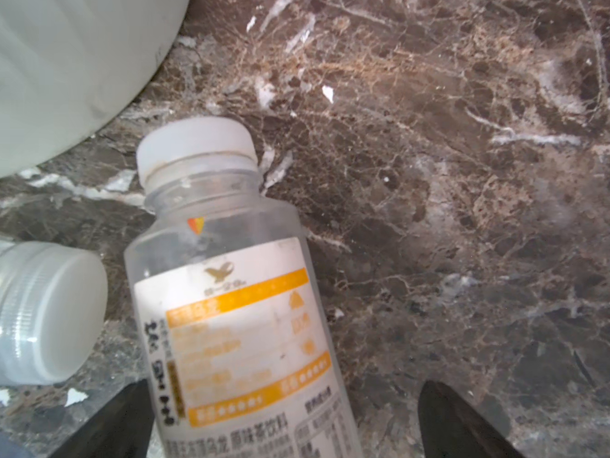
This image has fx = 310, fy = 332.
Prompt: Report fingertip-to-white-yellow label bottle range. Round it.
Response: 2 cm.

